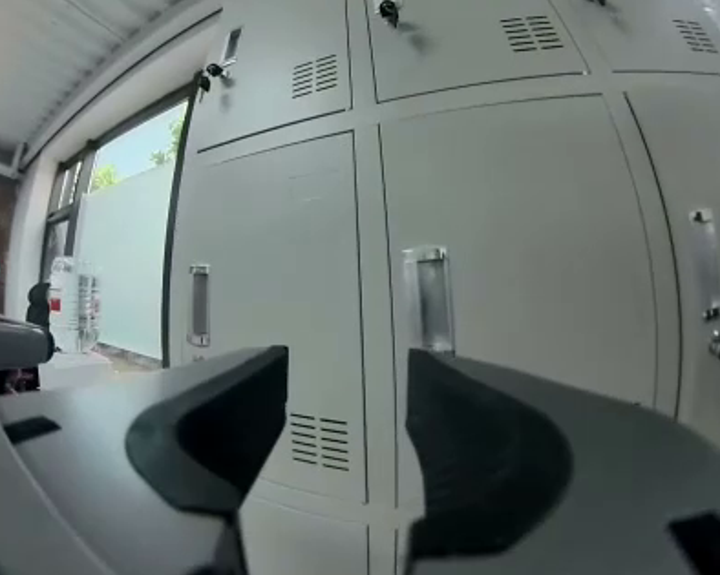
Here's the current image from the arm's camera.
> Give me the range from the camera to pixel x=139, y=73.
115.8 centimetres
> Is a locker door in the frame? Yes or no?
Yes
